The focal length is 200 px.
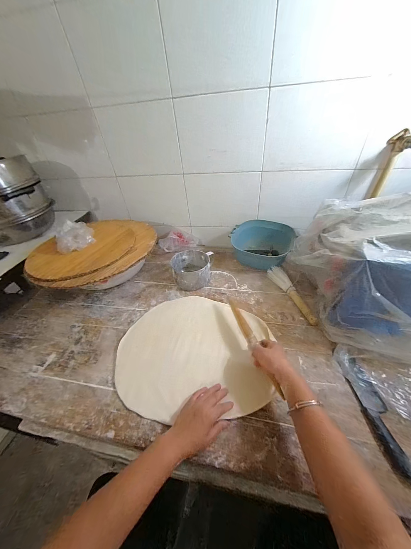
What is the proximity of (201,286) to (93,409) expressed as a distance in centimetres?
45.8

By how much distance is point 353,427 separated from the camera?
41.8cm

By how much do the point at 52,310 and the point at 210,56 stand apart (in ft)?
3.31

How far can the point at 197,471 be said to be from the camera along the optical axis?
43.3 cm

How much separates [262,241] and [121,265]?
23.14 inches

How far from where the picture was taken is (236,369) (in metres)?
0.52

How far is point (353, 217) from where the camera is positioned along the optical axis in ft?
1.91

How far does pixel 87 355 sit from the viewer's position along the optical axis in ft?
1.90

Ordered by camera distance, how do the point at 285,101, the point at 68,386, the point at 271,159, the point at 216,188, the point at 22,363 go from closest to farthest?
the point at 68,386, the point at 22,363, the point at 285,101, the point at 271,159, the point at 216,188

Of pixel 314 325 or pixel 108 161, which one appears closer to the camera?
pixel 314 325

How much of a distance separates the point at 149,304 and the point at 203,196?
0.54 metres

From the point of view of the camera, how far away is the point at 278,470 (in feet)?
1.25

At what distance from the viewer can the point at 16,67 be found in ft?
2.75

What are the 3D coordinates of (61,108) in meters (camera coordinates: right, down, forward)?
(-0.691, -0.800, 0.963)

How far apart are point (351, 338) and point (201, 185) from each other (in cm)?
78.2

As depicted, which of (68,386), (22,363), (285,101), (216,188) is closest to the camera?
(68,386)

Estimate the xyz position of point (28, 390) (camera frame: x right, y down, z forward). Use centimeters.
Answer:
(-45.3, 29.4, 51.7)

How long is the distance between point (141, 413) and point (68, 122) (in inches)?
52.24

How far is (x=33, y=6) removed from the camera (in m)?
0.83

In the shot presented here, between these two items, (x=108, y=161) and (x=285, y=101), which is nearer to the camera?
(x=285, y=101)

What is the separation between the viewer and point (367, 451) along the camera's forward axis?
0.39m

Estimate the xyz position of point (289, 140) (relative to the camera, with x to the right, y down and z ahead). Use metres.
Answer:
(0.309, -0.494, 0.731)
